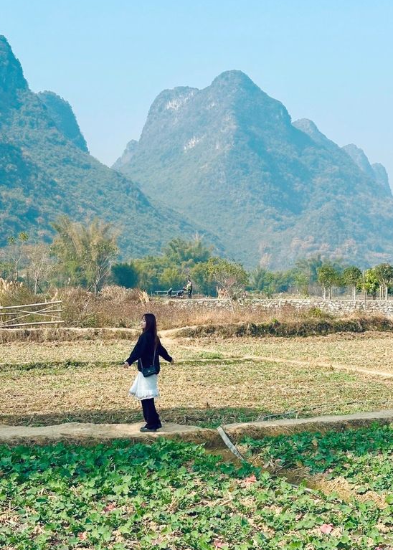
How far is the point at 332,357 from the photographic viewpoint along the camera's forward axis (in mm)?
18008

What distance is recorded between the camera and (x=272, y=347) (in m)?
20.6

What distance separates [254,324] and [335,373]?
8.43m

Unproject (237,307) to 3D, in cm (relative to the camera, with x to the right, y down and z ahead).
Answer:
(148, 118, 2855)

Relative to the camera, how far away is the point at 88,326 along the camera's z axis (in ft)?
78.4

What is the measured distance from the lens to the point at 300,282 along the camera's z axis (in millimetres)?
58353

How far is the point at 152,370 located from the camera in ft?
28.9

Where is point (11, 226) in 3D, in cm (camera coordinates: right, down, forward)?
(-1681, -436, 7052)

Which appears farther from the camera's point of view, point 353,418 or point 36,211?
point 36,211

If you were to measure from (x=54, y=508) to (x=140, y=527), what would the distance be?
0.77 meters

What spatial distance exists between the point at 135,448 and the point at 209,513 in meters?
1.92

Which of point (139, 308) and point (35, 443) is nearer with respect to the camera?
point (35, 443)

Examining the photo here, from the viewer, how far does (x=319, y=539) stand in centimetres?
534

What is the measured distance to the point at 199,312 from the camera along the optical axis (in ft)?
86.6

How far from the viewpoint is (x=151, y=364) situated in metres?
8.83

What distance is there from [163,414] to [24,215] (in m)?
67.2

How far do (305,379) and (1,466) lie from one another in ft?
25.0

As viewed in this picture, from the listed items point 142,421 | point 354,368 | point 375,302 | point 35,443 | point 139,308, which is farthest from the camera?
point 375,302

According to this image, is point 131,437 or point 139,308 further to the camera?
point 139,308

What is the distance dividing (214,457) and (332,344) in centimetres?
1470

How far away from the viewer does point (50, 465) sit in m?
7.23

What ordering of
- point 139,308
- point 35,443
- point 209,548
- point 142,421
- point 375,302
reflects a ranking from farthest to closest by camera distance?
1. point 375,302
2. point 139,308
3. point 142,421
4. point 35,443
5. point 209,548

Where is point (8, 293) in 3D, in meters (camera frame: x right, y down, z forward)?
(-5.50, 0.55, 22.72)
